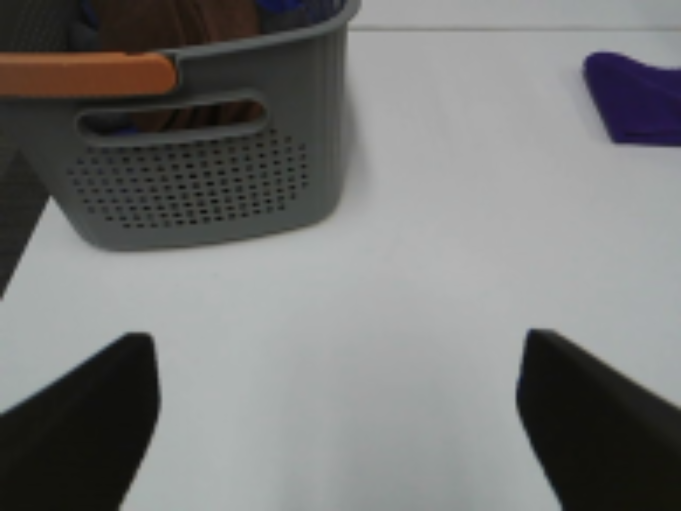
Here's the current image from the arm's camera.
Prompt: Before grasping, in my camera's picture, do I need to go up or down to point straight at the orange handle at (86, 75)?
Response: Up.

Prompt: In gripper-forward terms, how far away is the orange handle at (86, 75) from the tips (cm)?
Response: About 20.9 centimeters.

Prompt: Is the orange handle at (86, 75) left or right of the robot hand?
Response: Left.

